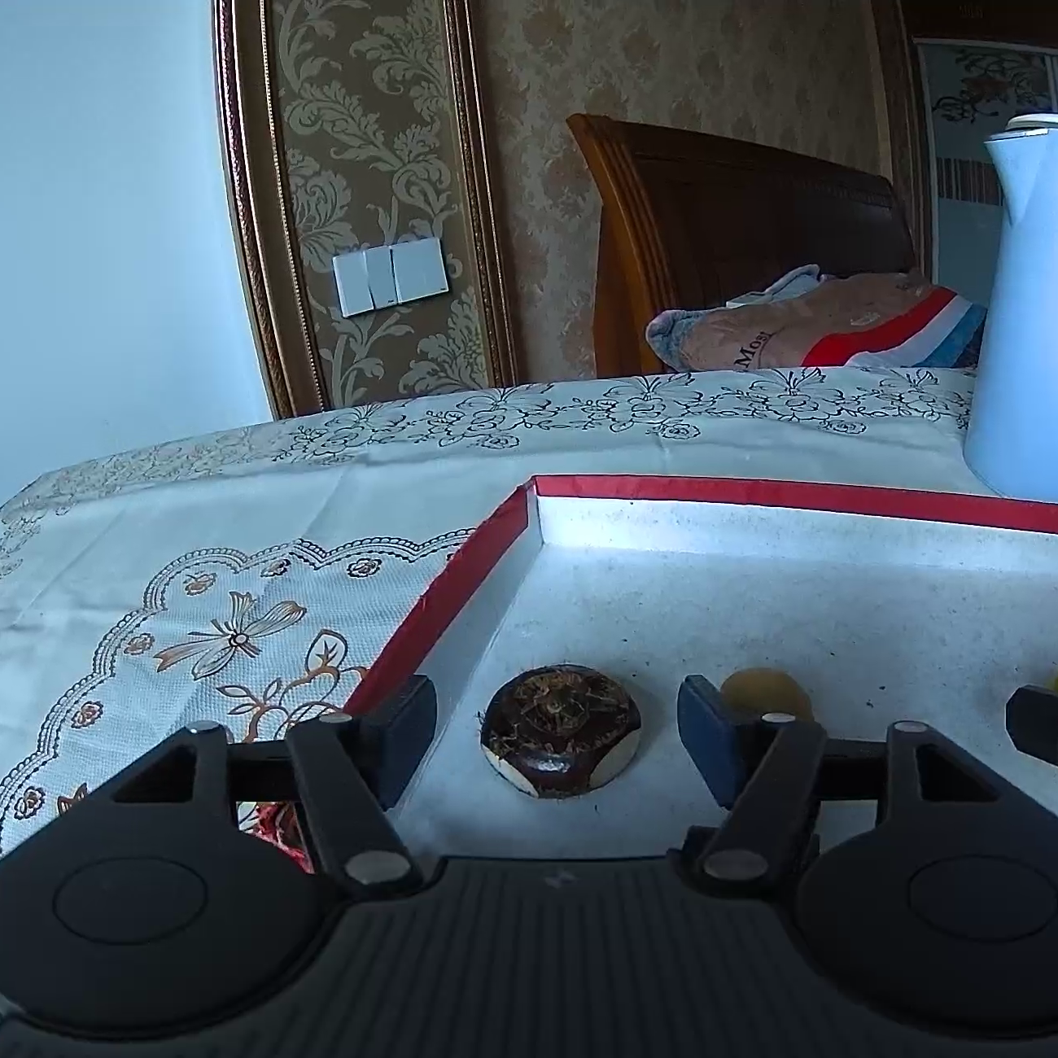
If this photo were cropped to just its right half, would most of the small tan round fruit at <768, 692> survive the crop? yes
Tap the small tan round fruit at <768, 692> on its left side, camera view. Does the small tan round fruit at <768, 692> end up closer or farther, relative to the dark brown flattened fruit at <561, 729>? farther
